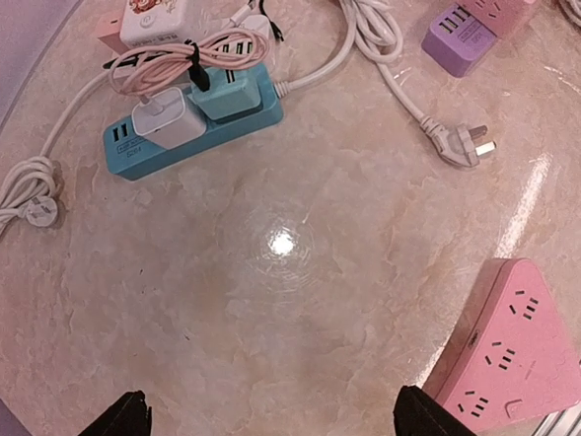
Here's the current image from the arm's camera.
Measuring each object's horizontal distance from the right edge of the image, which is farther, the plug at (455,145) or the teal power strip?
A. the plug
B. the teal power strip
B
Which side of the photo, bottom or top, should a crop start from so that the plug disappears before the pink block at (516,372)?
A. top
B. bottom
A
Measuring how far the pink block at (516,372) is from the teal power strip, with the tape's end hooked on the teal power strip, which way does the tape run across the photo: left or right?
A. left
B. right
B
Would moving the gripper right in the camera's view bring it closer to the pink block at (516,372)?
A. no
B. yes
B
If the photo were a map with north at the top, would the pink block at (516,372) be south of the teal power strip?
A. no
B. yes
B
